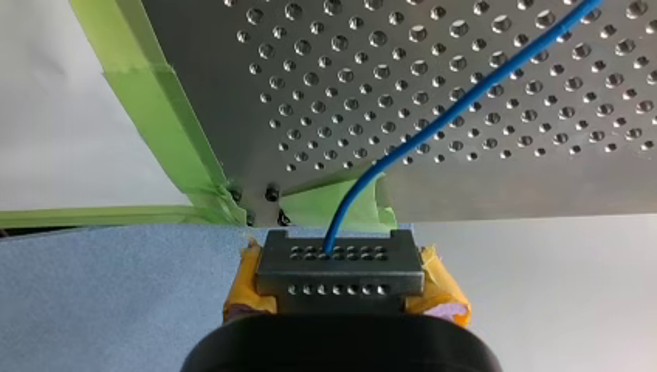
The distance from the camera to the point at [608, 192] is 0.321 meters.
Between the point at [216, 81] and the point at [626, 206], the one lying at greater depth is the point at [626, 206].
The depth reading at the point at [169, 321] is 0.497 meters.
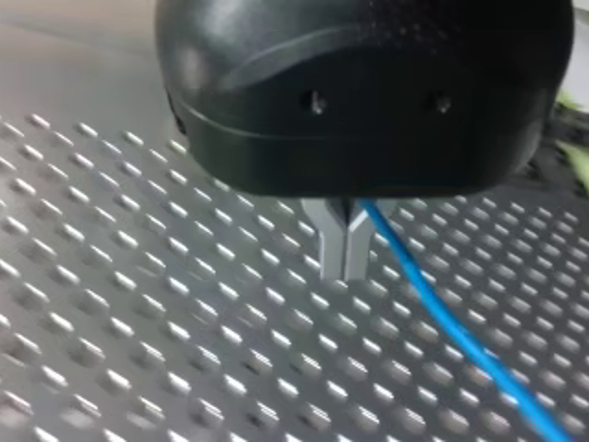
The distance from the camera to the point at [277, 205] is 0.268 meters.
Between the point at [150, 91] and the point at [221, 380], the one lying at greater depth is the point at [150, 91].
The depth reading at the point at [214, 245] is 0.240 meters.
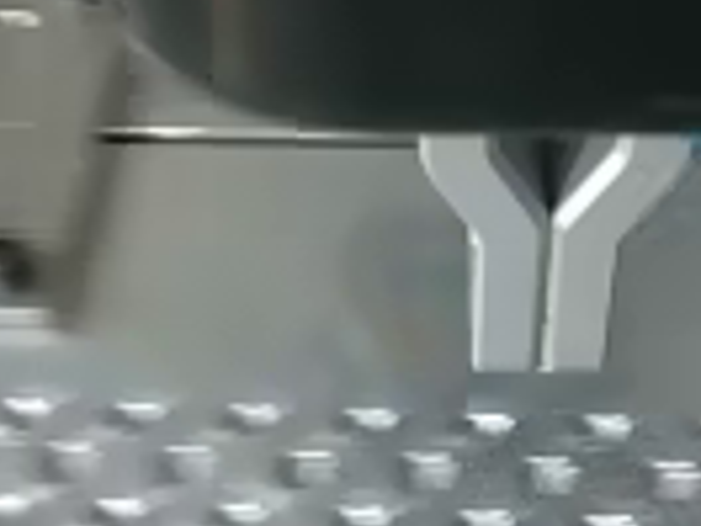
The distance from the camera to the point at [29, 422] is 0.280 meters.
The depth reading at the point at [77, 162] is 0.317 meters.
